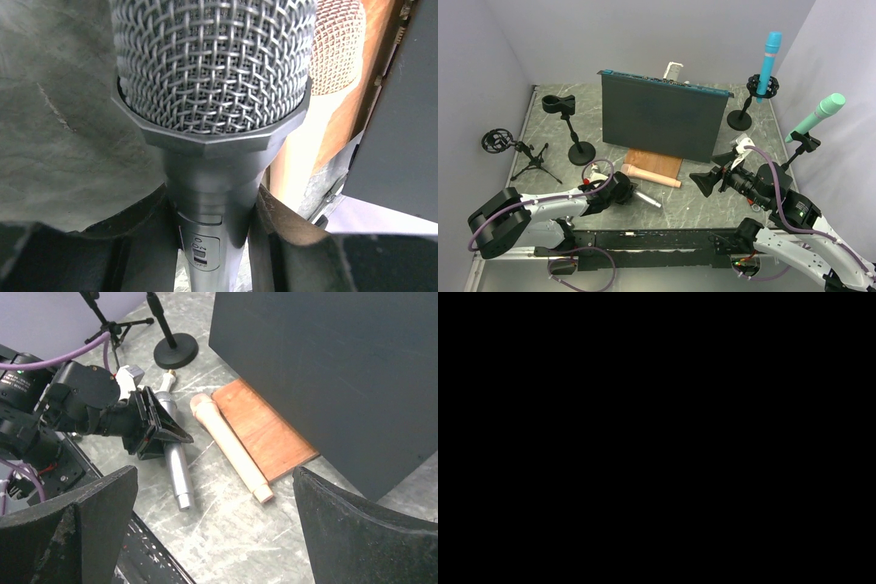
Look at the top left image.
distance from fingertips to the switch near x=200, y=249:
0.04 m
